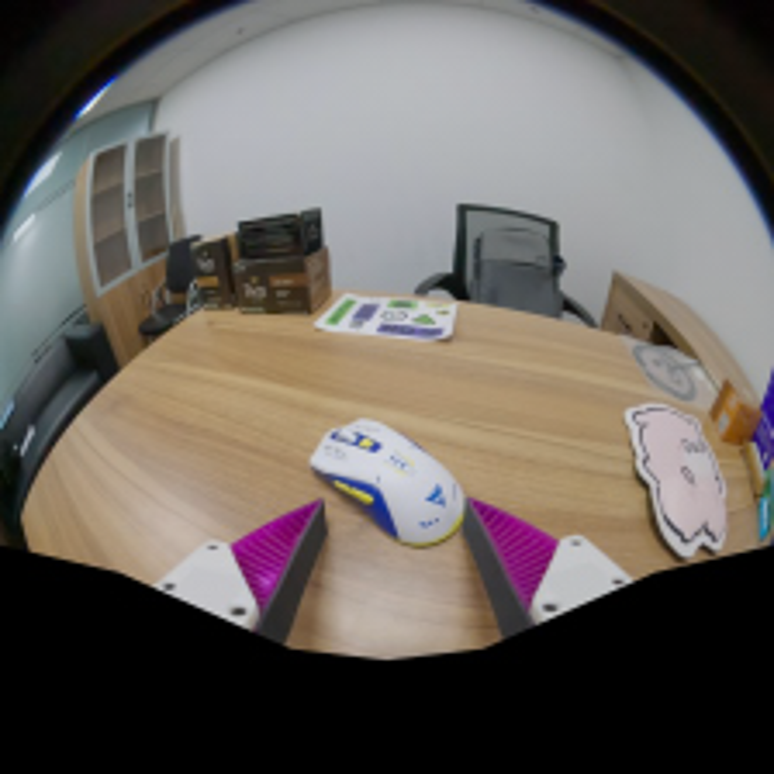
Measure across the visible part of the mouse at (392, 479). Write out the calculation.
Actual span ~ 5.8 cm
Endpoints: (366, 510), (420, 447)
Apparent span = sqrt((420 - 366)**2 + (510 - 447)**2) = 83 px
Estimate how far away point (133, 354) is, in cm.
152.4
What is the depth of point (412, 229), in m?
1.493
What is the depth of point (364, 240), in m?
1.597
